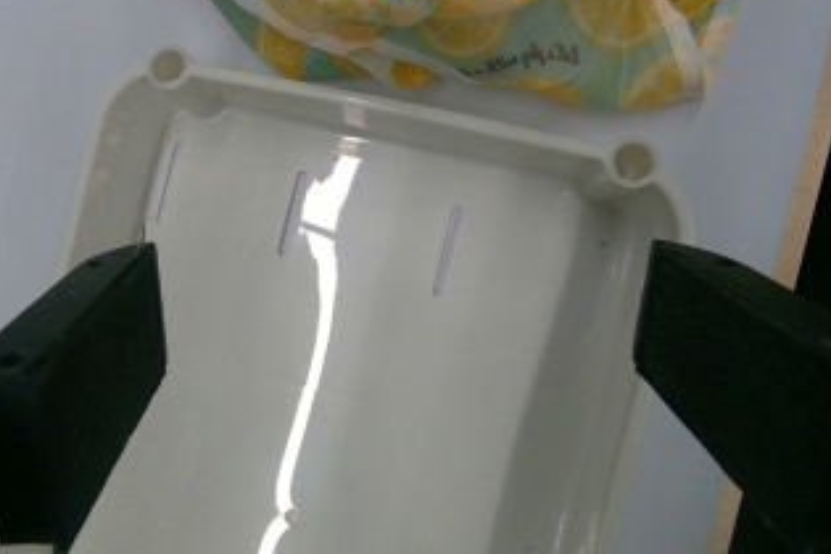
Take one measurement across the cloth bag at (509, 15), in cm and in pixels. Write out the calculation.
Actual span: about 19.2 cm
Edge pixels: (225, 15), (732, 15)
Span in pixels = 732 - 225 = 507 px
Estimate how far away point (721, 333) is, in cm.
7.7
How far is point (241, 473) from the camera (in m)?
0.23
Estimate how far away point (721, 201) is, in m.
0.21
